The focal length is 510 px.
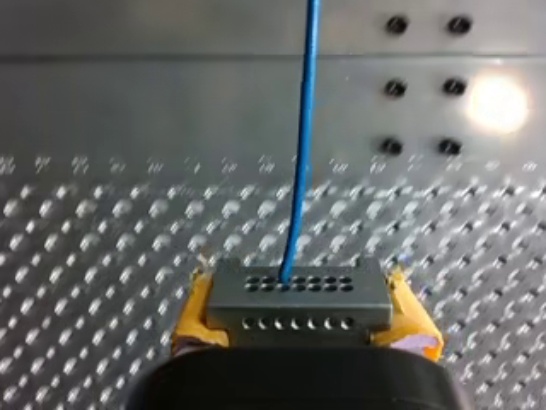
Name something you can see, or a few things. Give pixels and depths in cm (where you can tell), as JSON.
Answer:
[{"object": "grey connector", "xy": [301, 296], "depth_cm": 11.5}, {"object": "blue cable", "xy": [302, 146]}]

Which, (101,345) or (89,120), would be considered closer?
(89,120)

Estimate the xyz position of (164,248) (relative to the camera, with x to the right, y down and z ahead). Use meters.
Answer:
(-0.061, 0.025, 0.291)

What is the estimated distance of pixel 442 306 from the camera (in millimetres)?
292

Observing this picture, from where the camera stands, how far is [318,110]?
267 mm

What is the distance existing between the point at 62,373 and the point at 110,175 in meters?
0.128

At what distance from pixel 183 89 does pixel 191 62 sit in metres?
0.014

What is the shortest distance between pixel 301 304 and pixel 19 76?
22.6 cm

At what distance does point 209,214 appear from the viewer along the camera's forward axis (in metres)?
0.284

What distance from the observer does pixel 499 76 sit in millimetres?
258

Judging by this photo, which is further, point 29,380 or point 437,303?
point 29,380

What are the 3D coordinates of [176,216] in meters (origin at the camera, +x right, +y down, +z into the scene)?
(-0.053, 0.006, 0.285)

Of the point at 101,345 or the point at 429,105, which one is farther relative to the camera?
the point at 101,345

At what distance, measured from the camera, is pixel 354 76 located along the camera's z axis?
0.262 m

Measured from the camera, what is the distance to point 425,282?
0.288 meters

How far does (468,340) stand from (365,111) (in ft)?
0.482

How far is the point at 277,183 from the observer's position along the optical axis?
278 millimetres

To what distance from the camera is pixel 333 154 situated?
27.2 cm
